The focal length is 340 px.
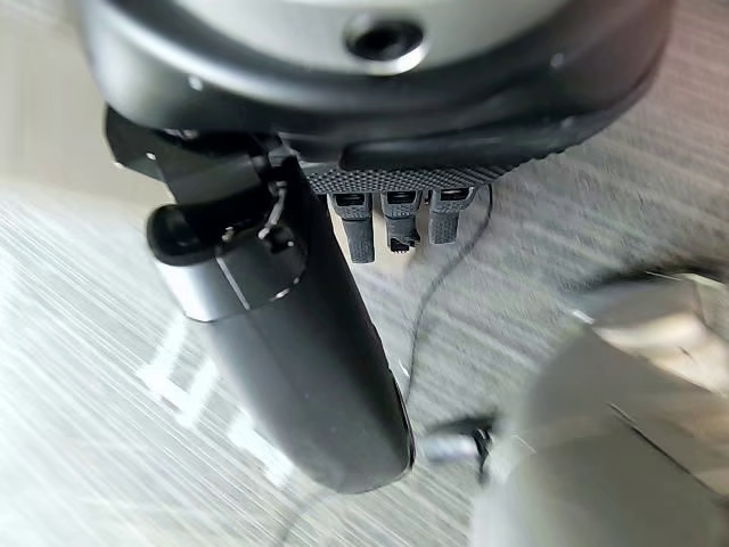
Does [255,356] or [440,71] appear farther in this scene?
[255,356]

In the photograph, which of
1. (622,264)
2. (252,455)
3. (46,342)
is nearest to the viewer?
(622,264)

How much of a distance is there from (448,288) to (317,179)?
1.879 ft

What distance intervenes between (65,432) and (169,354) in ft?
1.551

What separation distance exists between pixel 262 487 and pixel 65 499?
706 mm

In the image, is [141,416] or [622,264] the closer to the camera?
[622,264]

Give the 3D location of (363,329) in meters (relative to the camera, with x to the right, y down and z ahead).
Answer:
(0.000, 0.011, 0.084)

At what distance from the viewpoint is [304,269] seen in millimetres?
70

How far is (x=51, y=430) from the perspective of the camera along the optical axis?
3.326 ft

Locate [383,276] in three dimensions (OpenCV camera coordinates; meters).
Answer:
(0.040, -0.018, 0.666)

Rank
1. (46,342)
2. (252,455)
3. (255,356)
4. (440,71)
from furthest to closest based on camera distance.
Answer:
(46,342), (252,455), (255,356), (440,71)

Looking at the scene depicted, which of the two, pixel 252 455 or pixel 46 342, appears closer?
pixel 252 455

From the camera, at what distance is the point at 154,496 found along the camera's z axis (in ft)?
2.935

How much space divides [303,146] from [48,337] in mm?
1320

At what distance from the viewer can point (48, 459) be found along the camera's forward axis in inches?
40.30

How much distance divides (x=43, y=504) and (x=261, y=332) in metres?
1.519

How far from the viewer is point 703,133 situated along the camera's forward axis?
0.502 meters

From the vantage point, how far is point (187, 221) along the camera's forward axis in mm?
65

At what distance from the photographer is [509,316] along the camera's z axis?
59.8 cm

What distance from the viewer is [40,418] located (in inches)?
40.51

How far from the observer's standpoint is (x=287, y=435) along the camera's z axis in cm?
8.8

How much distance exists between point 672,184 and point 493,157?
649mm

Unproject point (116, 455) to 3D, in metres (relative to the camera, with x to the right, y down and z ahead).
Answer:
(-0.664, 0.458, 0.931)
